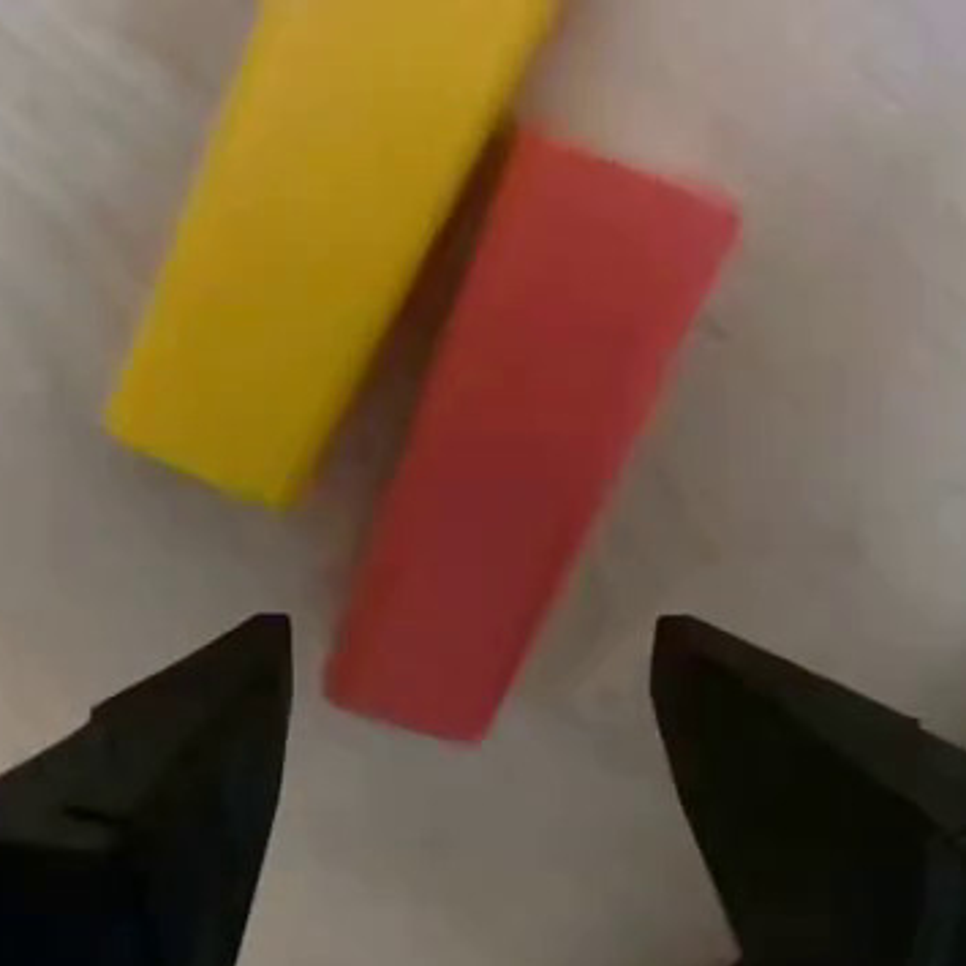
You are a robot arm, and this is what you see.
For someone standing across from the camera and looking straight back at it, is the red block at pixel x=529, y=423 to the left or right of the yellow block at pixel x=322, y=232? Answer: Left.
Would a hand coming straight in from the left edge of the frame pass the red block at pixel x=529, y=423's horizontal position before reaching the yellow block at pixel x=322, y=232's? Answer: No.
